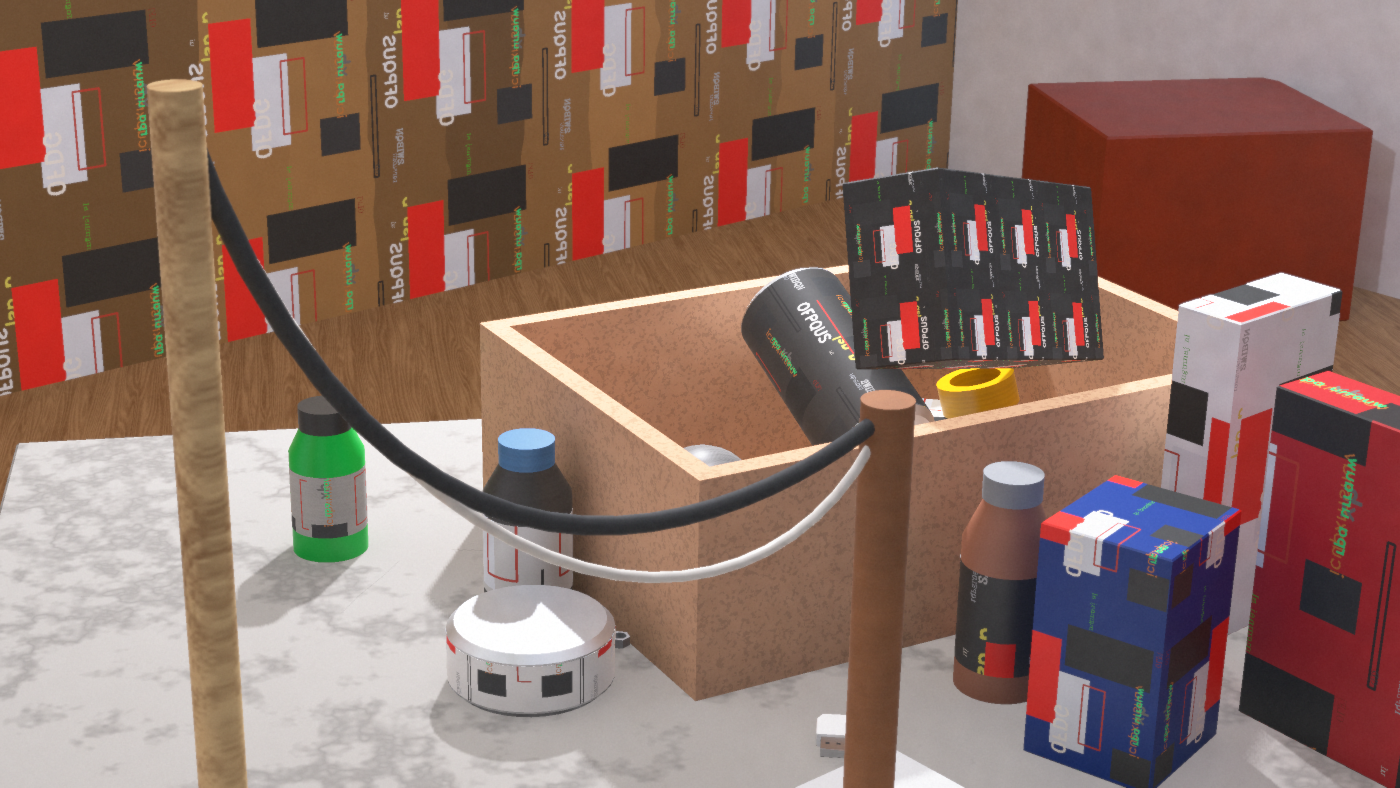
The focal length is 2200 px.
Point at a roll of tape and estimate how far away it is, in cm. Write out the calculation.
Location: (977, 391)
Edges: (939, 397), (1015, 381)
Apparent size = sqrt((1015 - 939)^2 + (397 - 381)^2) = 78 px
Actual size ≈ 4.7 cm
Distance = focal length * actual size / apparent size = 2200 * 4.7 / 78 = 132.6 cm
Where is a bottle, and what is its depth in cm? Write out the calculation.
Location: (999, 585)
Edges: (985, 701), (1011, 461)
Apparent size = sqrt((1011 - 985)^2 + (701 - 461)^2) = 241 px
Actual size ≈ 12.3 cm
Distance = focal length * actual size / apparent size = 2200 * 12.3 / 241 = 112.3 cm
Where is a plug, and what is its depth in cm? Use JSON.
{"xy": [831, 735], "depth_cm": 105.8}
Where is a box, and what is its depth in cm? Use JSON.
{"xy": [1130, 631], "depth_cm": 100.4}
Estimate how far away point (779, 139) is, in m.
4.474
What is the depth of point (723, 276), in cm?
412.1
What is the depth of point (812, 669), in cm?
113.3
